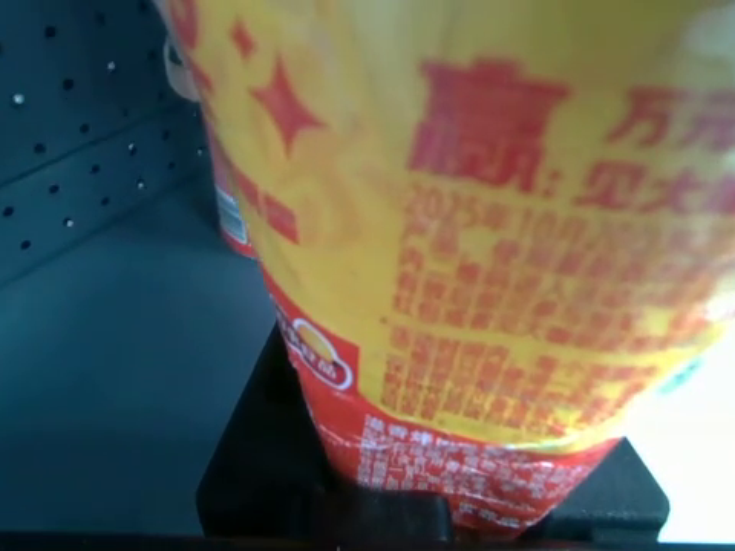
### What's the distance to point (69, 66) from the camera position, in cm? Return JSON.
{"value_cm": 23.3}

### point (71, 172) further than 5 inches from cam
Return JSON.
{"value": true}

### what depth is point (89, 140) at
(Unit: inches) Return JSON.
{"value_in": 10.2}

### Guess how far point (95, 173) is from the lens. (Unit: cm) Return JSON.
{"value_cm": 27.3}

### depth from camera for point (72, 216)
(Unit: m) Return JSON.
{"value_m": 0.274}

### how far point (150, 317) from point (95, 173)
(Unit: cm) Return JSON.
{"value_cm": 8.6}

